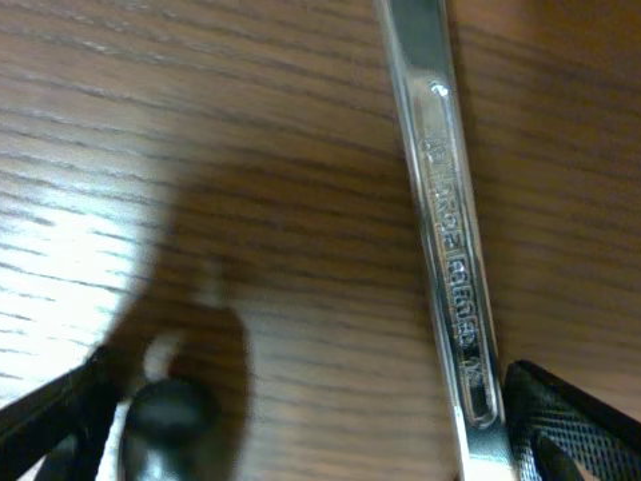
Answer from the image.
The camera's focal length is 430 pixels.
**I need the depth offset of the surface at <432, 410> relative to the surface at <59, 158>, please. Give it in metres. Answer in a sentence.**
From the viewpoint, the surface at <432, 410> is farther than the surface at <59, 158> by approximately 0.020 m.

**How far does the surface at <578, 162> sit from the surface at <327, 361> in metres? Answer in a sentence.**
The direct distance between the surface at <327, 361> and the surface at <578, 162> works out to 0.066 m.

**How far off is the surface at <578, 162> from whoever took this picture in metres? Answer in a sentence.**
The camera's distance to the surface at <578, 162> comes out to 0.087 m.

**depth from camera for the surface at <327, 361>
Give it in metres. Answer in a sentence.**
In camera coordinates, the surface at <327, 361> has a depth of 0.097 m.

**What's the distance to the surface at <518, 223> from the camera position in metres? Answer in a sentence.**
In camera coordinates, the surface at <518, 223> has a depth of 0.090 m.

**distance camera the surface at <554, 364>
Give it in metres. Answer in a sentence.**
Seen from the camera, the surface at <554, 364> lies at a depth of 0.100 m.

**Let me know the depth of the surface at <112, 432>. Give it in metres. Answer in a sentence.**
The surface at <112, 432> is at a depth of 0.099 m.

